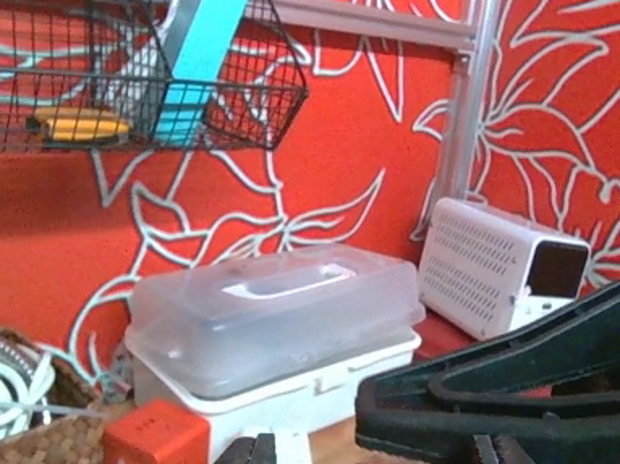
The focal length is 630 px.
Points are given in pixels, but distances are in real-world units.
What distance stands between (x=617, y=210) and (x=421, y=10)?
1.113 ft

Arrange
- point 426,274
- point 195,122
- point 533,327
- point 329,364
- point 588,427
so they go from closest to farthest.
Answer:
point 588,427 < point 533,327 < point 195,122 < point 329,364 < point 426,274

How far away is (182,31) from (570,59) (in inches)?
18.96

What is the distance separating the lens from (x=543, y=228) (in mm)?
693

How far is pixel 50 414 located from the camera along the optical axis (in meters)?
0.45

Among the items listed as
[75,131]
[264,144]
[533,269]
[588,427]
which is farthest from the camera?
[533,269]

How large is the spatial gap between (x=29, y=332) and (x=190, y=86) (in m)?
0.30

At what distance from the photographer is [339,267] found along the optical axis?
2.118ft

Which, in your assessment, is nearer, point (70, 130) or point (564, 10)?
point (70, 130)

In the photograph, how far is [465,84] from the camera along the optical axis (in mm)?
825

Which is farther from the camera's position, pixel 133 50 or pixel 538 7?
pixel 538 7

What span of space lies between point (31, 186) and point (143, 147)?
16.2 centimetres

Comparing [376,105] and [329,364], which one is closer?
[329,364]

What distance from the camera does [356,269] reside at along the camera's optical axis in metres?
0.63

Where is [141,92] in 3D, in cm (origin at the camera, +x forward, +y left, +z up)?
(48.9, 12.5, 10.4)

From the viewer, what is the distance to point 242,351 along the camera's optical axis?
517 mm

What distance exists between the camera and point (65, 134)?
0.44 metres

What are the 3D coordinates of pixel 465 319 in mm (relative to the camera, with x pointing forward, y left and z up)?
(733, -184, -104)

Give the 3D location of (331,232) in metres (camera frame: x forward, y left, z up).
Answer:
(0.793, -0.027, 0.000)

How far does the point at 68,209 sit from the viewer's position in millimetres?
598

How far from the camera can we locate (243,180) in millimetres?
699

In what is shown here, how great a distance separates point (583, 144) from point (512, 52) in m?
0.16
